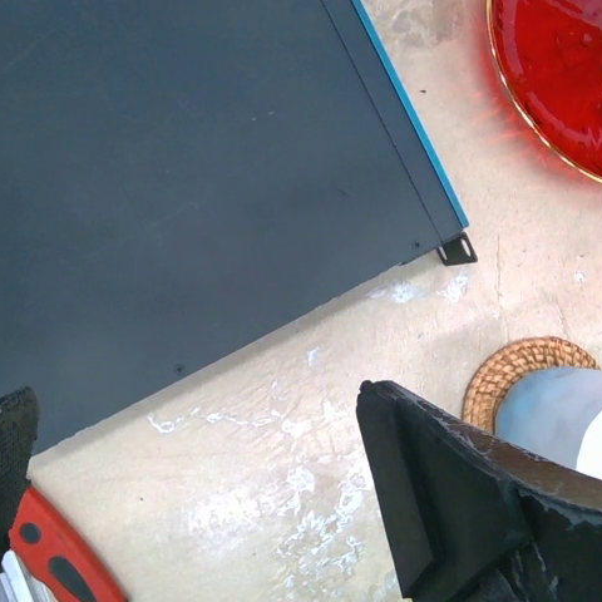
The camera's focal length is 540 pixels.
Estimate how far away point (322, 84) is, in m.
0.306
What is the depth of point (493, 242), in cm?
36.0
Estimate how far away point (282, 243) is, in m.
0.307
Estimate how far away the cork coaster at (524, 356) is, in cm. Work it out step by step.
True size ≈ 8.9 cm
Opposite edges: (463, 410), (574, 343)
Size in the image = √((574 - 463)² + (410 - 343)²) = 130 px
Distance = focal length · true size / size in the image = 540 · 8.9 / 130 = 37.0 cm
